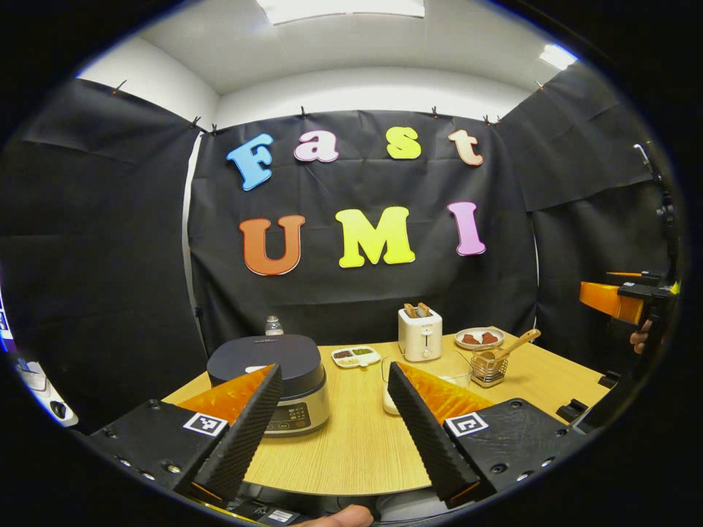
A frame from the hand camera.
<question>Tell me the distance from the viewpoint to the rice cooker at pixel (297, 365). Answer in a sentence.</question>
<answer>The distance from the camera to the rice cooker at pixel (297, 365) is 33.5 cm.</answer>
<question>If you measured from the camera, would the surface at (535, 285) or the surface at (295, 391) be closer? Answer in a sentence.</question>
<answer>Of the surface at (535, 285) and the surface at (295, 391), the shallower in depth is the surface at (295, 391).</answer>
<question>Find the depth of the surface at (463, 165). Answer in a sentence.</question>
<answer>By my estimate, the surface at (463, 165) is 94.9 cm from the camera.</answer>
